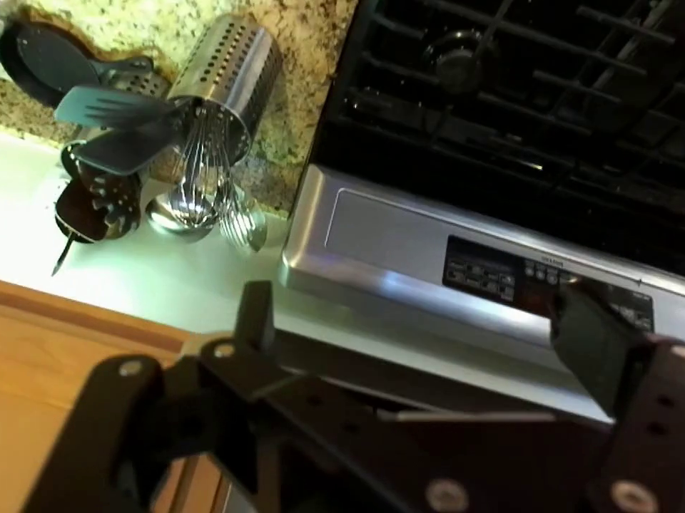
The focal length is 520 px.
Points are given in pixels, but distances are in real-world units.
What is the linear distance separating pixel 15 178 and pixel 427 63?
655mm

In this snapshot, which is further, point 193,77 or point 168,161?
point 168,161

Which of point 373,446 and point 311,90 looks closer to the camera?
point 373,446

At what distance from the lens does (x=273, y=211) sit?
0.897 m

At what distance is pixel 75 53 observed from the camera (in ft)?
2.585

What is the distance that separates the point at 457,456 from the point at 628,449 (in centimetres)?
2.5

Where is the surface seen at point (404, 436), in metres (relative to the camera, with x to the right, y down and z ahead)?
(0.009, 0.028, 0.081)

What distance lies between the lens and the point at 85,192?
646 mm

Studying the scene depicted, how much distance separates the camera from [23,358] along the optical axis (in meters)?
0.348

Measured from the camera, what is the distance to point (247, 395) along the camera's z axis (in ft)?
0.321

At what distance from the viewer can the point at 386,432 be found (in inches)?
3.28

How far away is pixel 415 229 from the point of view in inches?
29.63

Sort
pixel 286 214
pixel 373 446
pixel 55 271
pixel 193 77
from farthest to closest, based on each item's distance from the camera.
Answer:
pixel 286 214 → pixel 55 271 → pixel 193 77 → pixel 373 446

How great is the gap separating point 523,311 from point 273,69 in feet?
1.611

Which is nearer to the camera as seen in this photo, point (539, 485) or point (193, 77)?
point (539, 485)

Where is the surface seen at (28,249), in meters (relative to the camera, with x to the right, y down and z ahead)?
(-0.459, -0.011, 0.747)

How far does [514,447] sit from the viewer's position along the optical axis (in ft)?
0.297

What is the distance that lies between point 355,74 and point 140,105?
1.034 feet

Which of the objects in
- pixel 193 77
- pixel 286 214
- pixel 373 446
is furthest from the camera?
pixel 286 214

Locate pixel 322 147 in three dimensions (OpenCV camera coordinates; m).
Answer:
(-0.031, -0.170, 0.816)

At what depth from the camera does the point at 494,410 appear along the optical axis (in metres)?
0.357

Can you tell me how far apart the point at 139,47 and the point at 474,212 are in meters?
0.568

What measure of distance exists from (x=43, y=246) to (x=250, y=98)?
15.13 inches
